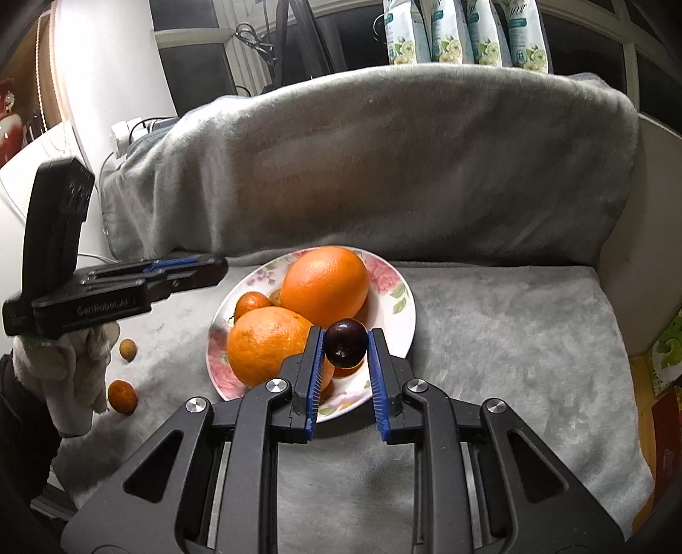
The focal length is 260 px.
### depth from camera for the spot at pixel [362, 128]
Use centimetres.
approx. 19.7 cm

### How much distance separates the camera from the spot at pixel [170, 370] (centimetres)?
approx. 22.1 cm

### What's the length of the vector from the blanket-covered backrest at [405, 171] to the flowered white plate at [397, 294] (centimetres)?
approx. 10.6 cm

